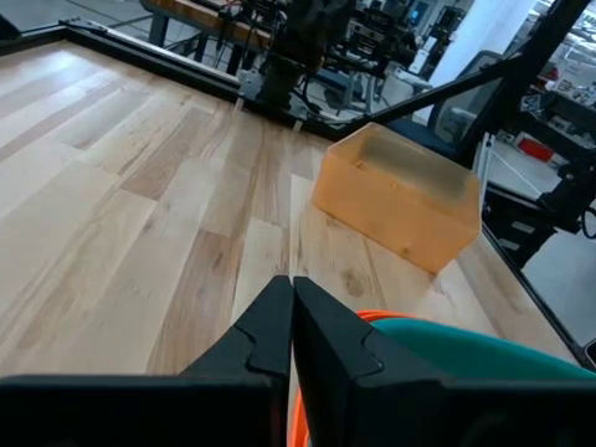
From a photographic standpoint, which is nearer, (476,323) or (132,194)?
(132,194)

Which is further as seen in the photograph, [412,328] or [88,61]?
[88,61]

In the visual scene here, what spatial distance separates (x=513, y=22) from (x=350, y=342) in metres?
4.07

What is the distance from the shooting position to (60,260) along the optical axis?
258mm

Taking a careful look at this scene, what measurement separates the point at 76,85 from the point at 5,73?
0.261ft

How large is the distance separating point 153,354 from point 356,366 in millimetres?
205

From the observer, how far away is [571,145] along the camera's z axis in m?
0.78

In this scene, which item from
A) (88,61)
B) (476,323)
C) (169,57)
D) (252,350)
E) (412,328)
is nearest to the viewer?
(252,350)

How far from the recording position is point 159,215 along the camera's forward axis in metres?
0.34

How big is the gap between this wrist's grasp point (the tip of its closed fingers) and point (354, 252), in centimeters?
32.8

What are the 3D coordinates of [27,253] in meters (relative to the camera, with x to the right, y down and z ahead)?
(-0.180, 0.020, 0.251)

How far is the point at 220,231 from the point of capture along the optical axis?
358 mm

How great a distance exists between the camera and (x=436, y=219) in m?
0.44

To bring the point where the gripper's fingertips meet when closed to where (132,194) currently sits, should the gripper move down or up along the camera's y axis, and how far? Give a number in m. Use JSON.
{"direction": "up", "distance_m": 0.046}

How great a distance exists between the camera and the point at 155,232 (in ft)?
1.04

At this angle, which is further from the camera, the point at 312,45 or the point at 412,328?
the point at 312,45

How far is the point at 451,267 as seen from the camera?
49.8 cm

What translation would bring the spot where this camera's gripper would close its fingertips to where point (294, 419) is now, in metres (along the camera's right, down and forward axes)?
(-0.002, 0.096, 0.128)

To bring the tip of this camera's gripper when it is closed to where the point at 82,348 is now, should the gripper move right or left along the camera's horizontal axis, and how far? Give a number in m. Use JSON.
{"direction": "left", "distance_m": 0.124}

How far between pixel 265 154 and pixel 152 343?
0.36 metres

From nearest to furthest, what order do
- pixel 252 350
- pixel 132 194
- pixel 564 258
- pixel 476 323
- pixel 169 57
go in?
pixel 252 350
pixel 132 194
pixel 476 323
pixel 169 57
pixel 564 258

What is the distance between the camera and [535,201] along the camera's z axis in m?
0.84

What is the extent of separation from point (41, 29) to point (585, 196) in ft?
3.24

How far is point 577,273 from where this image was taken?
2.76 metres

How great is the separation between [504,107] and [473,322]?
1.468 feet

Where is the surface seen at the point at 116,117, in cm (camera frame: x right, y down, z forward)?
(-21.8, -12.7, 46.4)

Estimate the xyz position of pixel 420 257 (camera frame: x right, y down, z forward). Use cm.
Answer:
(13.6, 3.9, 46.5)
